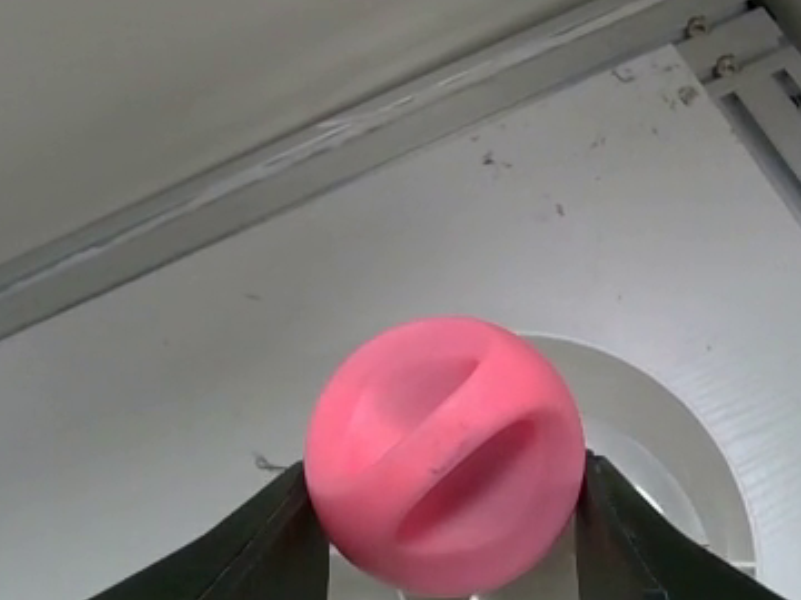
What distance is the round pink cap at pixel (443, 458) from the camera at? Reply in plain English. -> In this image, the depth of the round pink cap at pixel (443, 458) is roughly 5 inches.
